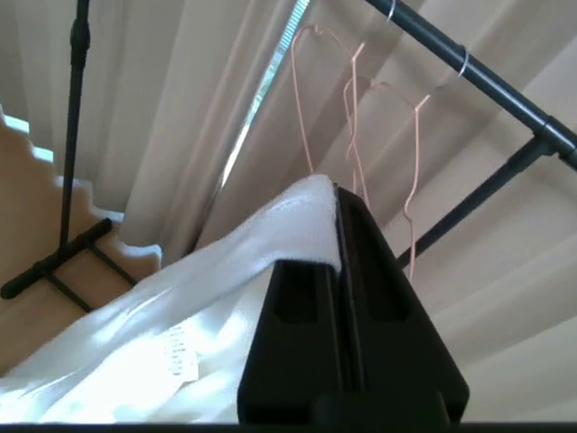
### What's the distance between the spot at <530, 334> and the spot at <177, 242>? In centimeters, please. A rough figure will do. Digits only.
100

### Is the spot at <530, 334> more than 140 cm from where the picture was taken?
No

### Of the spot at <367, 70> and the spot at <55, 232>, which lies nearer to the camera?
spot at <367, 70>

